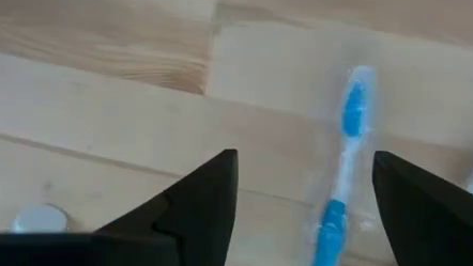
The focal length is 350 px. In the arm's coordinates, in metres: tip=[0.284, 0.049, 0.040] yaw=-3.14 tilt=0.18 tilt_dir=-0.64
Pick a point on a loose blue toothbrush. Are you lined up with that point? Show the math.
Loose blue toothbrush: at (342, 180)
Where the gripper would land: (312, 117)
Offset right in the picture ≈ 0.016 m
Offset up in the picture ≈ -0.030 m
Picture right, in the arm's axes = (cos(yaw), sin(yaw)) = (cos(-3.14), sin(-3.14)) = (-1.000, -0.002)
Picture up, in the arm's axes = (-sin(yaw), cos(yaw)) = (0.002, -1.000)
Move = offset right × picture right + offset up × picture up = 0.016 × (-1.000, -0.002) + (-0.030) × (0.002, -1.000) = (-0.016, 0.030) m
New position = tip + move = (0.284, 0.049) + (-0.016, 0.030) = (0.268, 0.079) m
Distance to move = √((-0.016)² + 0.030²) = 0.034 m
Lined up (within 0.02 m)? 0.034 ≥ 0.02, so no
